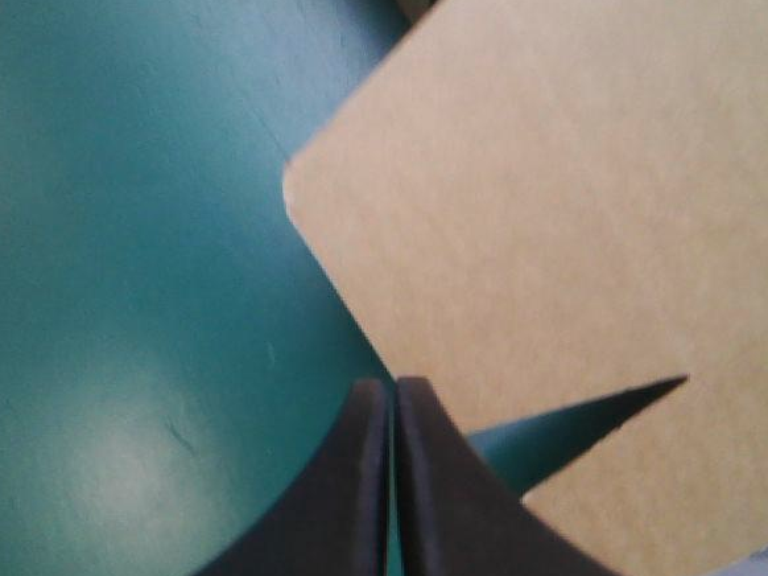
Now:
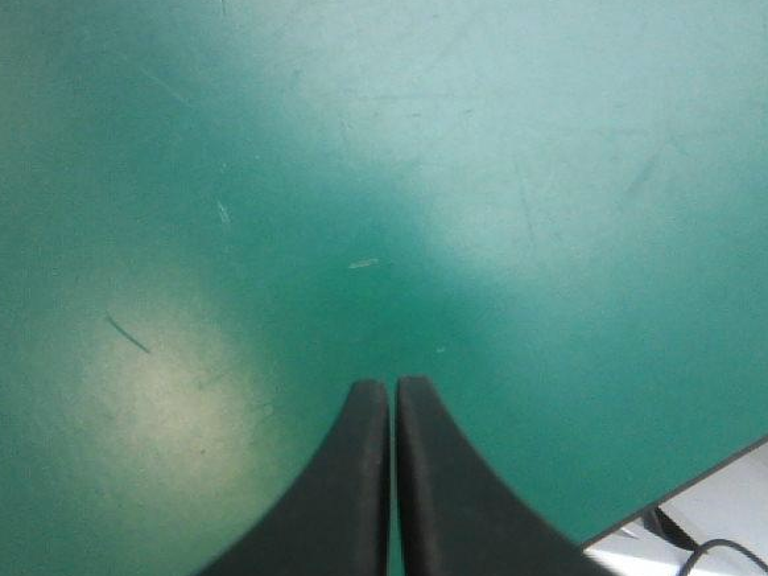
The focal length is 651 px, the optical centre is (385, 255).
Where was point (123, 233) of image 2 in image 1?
[194, 357]
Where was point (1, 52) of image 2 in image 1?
[121, 215]
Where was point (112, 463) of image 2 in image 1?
[162, 545]
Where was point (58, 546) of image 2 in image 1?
out of view
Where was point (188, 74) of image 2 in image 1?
[259, 242]
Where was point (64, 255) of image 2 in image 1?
[146, 372]
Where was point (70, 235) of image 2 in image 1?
[153, 356]
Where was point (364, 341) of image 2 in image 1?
hidden
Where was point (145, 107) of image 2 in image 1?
[224, 264]
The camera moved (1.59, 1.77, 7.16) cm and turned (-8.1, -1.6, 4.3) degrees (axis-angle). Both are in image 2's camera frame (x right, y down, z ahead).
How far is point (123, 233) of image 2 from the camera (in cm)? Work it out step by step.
Same point in image 1: (194, 357)
Lens distortion: small
Without the rotation = (194, 357) rotated by (8.1, 1.6, -4.3) degrees = (221, 277)
Shift in x = 221 − 123 = 98 px
Pixels from centre = 221 − 385 = -164 px
Depth = (focal length × move right − pixels from centre × move ahead) ÷ shift = (651 × 1.59 − (-164) × 7.16) ÷ 98 = (1035.09 − (-1174.24)) ÷ 98 = 2209.33 ÷ 98 = 22.5 cm
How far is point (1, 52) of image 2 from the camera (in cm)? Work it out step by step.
Same point in image 1: (121, 215)
Lens distortion: small
Without the rotation = (121, 215) rotated by (8.1, 1.6, -4.3) degrees = (132, 142)
Shift in x = 132 − 1 = 131 px
Pixels from centre = 132 − 385 = -253 px
Depth = (focal length × move right − pixels from centre × move ahead) ÷ shift = (651 × 1.59 − (-253) × 7.16) ÷ 131 = (1035.09 − (-1811.48)) ÷ 131 = 2846.57 ÷ 131 = 21.7 cm
